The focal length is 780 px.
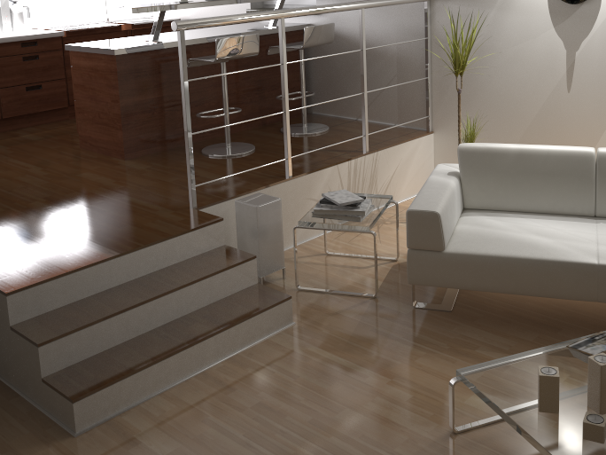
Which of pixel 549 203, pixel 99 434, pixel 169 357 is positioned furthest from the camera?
pixel 549 203

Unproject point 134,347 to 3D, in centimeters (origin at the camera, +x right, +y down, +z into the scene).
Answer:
(-74, 52, 357)

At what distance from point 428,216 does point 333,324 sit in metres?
0.73

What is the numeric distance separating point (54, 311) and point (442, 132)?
130 inches

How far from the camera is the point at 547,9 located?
496 centimetres

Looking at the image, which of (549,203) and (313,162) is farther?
(313,162)

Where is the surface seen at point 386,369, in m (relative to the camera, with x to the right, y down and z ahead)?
(0.37, 0.61, 3.58)

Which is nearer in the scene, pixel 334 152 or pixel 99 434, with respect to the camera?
pixel 99 434

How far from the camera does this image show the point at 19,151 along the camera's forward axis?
590 centimetres

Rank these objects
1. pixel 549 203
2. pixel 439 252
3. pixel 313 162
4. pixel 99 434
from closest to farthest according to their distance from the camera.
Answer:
pixel 99 434 → pixel 439 252 → pixel 549 203 → pixel 313 162

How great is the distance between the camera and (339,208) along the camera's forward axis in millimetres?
4260

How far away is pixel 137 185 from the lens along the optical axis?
4.87 m

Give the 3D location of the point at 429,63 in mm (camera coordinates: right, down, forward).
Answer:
(952, -1225, 5719)

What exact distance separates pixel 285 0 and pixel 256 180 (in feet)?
8.57

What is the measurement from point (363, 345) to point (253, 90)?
118 inches

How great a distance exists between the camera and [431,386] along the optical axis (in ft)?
11.3

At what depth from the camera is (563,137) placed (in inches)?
203

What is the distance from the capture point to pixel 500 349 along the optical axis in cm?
369

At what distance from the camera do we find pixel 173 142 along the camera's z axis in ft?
18.9

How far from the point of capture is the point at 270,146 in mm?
5672

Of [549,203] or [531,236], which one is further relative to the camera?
[549,203]

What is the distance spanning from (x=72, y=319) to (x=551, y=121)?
132 inches

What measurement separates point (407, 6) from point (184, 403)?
141 inches
